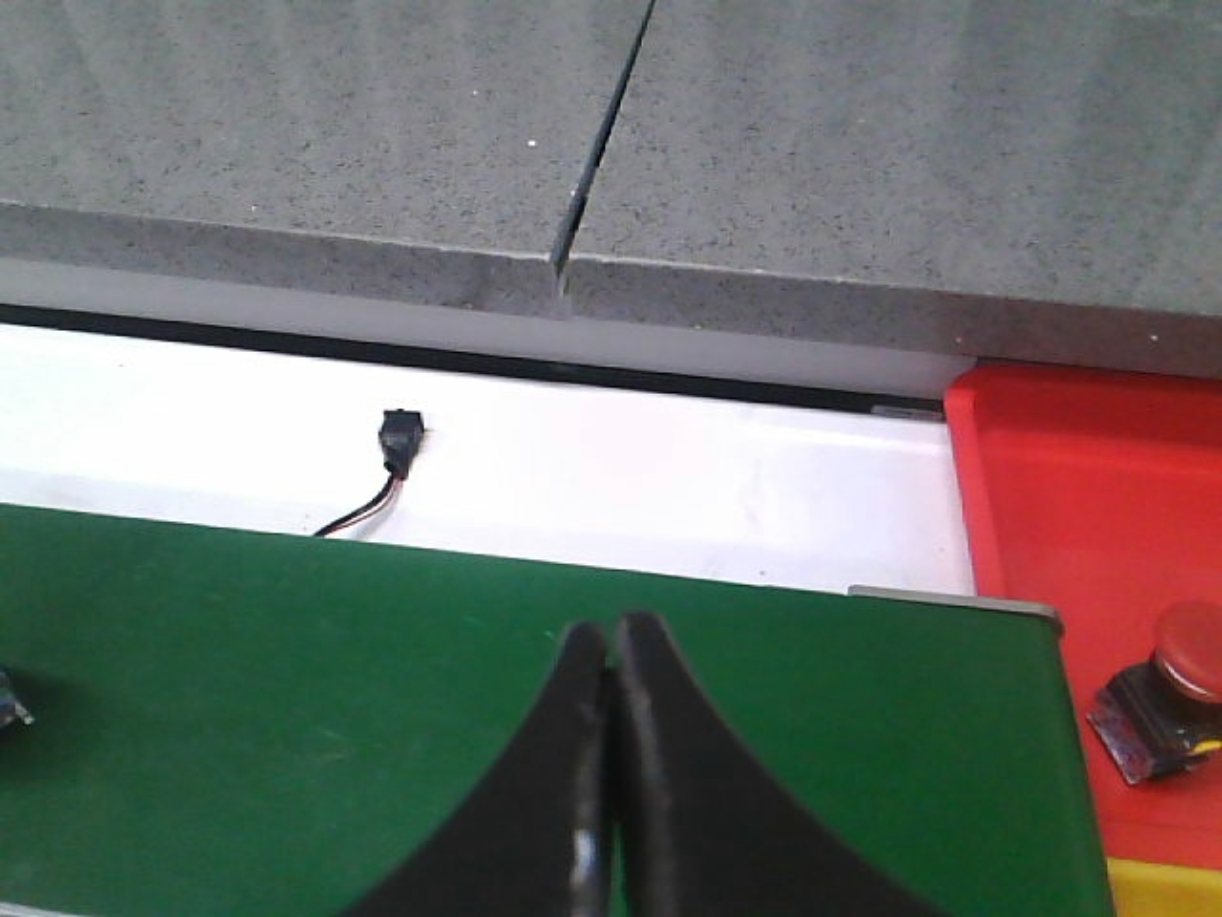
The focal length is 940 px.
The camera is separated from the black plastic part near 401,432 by 50.2 cm.
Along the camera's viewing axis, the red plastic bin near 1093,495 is 49.0 cm out.
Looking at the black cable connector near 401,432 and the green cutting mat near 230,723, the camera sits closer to the green cutting mat.
